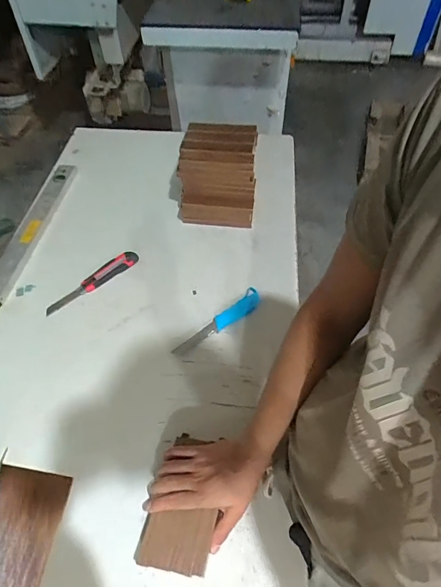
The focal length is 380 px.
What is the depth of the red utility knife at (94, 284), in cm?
83.4
